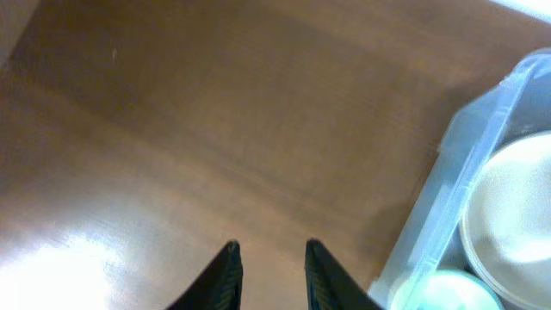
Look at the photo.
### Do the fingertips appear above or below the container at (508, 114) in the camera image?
Below.

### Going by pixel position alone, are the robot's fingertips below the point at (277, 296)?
No.

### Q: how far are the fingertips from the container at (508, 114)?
283 mm.

